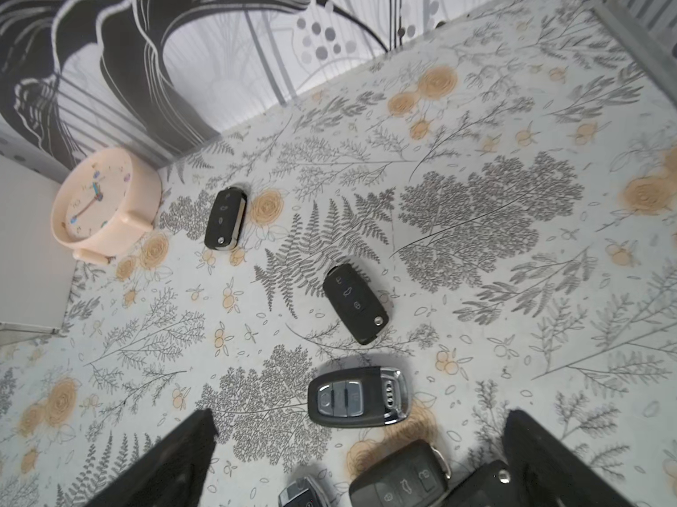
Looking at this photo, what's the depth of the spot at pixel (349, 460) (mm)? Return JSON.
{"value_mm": 223}
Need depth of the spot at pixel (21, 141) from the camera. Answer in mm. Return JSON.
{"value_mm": 386}
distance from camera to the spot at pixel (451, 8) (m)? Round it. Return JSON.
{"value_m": 0.34}
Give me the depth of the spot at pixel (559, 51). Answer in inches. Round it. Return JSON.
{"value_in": 11}
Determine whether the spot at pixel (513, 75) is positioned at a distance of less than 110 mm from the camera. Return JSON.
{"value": false}
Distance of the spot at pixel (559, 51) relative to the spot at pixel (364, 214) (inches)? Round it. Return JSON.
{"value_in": 9}
